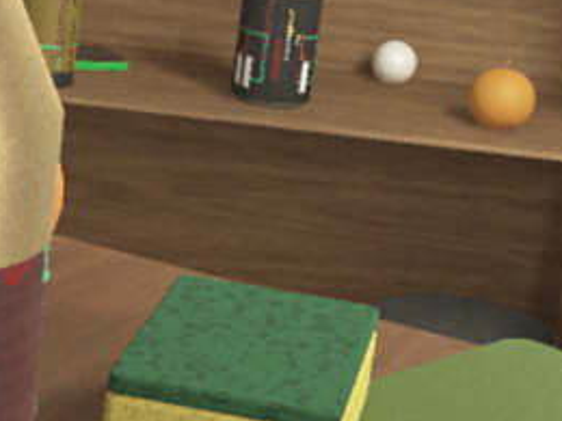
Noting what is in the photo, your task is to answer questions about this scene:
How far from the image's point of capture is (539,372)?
0.70m

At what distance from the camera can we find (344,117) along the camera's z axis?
1.85m

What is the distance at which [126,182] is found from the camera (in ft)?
6.85

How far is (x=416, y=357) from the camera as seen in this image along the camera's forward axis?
2.299 feet

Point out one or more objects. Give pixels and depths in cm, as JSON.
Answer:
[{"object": "sponge", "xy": [241, 394], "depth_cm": 55.5}]

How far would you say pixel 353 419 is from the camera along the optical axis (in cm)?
60.7

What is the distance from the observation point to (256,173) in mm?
2086

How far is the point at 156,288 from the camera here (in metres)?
0.74
